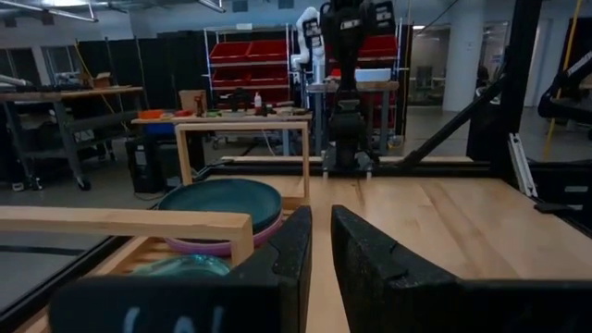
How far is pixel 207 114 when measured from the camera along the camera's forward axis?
340.8cm

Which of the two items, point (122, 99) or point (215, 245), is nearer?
point (215, 245)

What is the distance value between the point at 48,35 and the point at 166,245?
19.861 ft

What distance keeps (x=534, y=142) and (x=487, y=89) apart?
13.083 ft

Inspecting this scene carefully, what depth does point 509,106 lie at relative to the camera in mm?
666

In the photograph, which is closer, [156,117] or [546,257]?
[546,257]

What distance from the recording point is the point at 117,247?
18.73 inches

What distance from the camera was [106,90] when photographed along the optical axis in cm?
373.2

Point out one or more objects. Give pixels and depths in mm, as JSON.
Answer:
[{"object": "pink plate", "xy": [215, 247], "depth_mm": 406}, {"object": "teal plate", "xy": [223, 198], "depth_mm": 535}]

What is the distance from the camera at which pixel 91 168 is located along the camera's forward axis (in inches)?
159.14

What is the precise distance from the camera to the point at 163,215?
0.19 meters

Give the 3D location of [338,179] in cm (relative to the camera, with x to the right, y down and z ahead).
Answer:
(9.8, 2.5, 73.6)

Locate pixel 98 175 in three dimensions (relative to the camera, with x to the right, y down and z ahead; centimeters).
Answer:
(-256.2, 7.0, 381.2)

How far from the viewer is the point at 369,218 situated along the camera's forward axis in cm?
53.7

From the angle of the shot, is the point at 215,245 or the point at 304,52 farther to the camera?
the point at 304,52

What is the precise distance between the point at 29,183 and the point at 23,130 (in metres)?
0.61

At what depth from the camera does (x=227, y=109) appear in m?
3.55

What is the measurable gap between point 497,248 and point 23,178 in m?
4.67
